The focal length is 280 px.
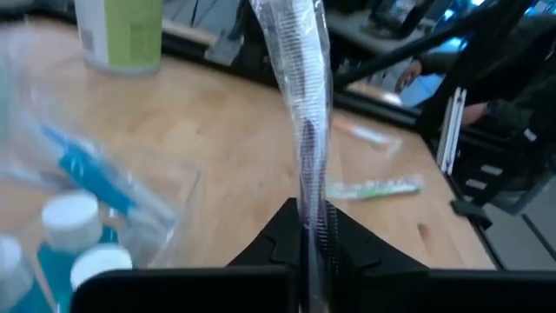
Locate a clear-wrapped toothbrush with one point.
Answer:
(306, 103)

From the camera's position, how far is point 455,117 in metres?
0.488

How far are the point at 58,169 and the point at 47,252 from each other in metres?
0.040

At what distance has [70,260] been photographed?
13.4 centimetres

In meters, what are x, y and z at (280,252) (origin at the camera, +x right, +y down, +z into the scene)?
(0.000, 0.021, 0.065)

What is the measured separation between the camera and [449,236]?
0.347m

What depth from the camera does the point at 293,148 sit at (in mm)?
394

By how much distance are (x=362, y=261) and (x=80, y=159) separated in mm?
151

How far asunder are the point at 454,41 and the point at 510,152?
269 millimetres

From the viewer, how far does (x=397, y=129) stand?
0.544 m

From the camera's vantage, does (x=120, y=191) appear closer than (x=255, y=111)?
Yes

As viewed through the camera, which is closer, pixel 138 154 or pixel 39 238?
pixel 39 238

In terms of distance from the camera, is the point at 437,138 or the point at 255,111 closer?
the point at 255,111

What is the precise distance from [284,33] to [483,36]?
20.07 inches

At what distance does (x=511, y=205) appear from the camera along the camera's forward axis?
1713 mm

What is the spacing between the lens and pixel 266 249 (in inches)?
2.61

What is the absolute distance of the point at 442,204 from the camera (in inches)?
15.53

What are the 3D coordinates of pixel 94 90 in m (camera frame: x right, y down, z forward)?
(-0.245, -0.090, 0.366)
